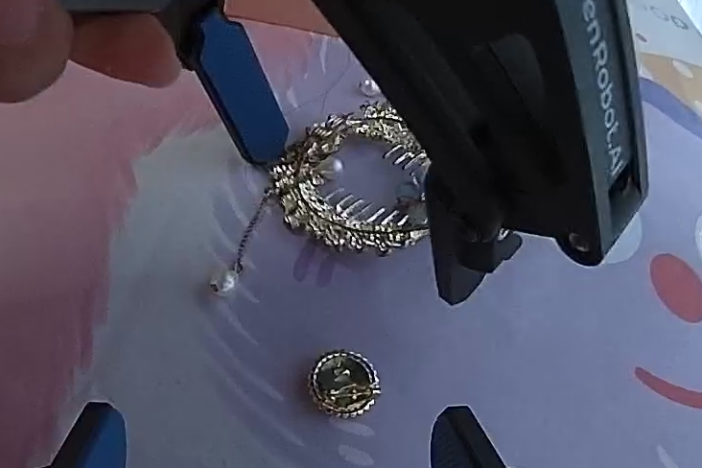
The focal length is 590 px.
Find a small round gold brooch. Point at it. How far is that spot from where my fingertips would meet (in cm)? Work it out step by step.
Where the fingertips would meet: at (282, 435), depth ≈ 12.9 cm
Small round gold brooch: at (345, 382), depth ≈ 16.2 cm
Forward = object depth - fingertip depth = 16.2 - 12.9 = 3.3 cm
Right of the fingertips ≈ 1.8 cm
Down from the fingertips ≈ -0.6 cm
Straight-line distance = √(forward² + right² + down²) = √(3.3² + 1.8² + (-0.6)²) = 3.8 cm
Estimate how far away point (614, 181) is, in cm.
8.3
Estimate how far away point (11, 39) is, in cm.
6.6
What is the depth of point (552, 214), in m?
0.092
